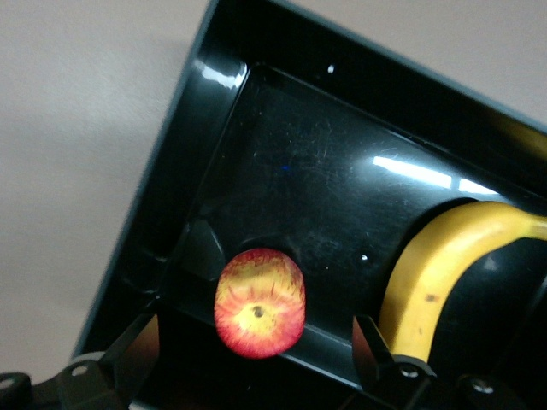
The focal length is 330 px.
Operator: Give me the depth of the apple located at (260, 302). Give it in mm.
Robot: 221mm.
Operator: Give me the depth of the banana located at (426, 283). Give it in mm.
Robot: 239mm.
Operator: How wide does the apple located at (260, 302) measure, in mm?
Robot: 63mm.
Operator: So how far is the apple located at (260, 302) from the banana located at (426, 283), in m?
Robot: 0.121m.
